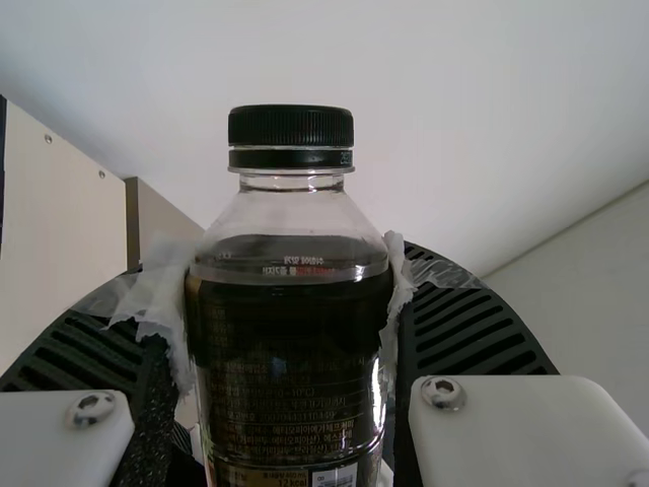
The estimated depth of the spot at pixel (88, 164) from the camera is 0.71 m.
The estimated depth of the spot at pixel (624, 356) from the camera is 1.35 m.
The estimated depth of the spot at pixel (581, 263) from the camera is 1.47 m.
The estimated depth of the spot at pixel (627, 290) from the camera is 1.35 m.
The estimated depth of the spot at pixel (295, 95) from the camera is 0.66 m.
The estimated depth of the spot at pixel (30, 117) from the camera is 0.60 m.
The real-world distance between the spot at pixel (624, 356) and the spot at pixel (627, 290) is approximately 0.23 m.
